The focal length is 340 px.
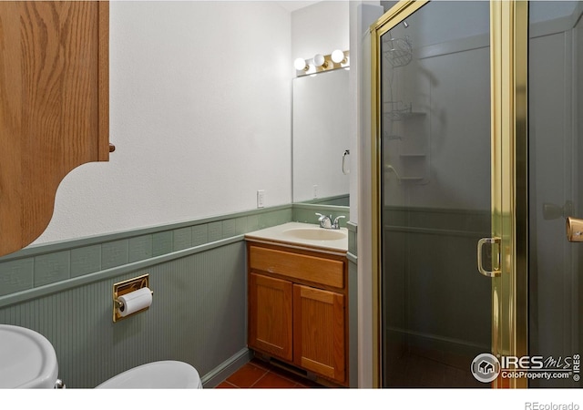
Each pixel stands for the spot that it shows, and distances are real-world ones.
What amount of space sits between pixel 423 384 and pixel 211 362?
1190 millimetres

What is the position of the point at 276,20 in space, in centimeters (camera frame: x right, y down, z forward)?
(-10, -128, 237)

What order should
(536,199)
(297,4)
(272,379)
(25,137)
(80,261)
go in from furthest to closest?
(297,4) > (272,379) > (80,261) > (536,199) > (25,137)

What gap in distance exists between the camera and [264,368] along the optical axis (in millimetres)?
2109

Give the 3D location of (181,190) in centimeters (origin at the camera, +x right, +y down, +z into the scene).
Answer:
(-56, -7, 175)

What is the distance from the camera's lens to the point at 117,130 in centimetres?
144

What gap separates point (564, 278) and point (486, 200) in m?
0.26

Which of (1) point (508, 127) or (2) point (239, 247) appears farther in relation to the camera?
(2) point (239, 247)

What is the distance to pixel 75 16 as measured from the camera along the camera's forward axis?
0.36 m

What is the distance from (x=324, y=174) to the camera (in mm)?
2445

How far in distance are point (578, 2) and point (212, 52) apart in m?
1.59

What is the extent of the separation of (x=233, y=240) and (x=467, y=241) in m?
1.34

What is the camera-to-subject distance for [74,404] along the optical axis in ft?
1.54

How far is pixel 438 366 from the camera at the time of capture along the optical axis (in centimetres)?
116

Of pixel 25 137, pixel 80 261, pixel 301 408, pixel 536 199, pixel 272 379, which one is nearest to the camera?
pixel 25 137

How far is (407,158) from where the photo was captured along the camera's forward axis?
4.19ft

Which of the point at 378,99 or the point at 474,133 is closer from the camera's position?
the point at 474,133

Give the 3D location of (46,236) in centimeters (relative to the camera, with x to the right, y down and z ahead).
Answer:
(-89, 11, 123)

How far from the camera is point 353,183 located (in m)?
1.57

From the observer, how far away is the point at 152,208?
1608mm

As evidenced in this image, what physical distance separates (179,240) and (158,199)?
9.4 inches

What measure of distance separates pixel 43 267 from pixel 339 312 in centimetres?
130

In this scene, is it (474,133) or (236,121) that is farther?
(236,121)
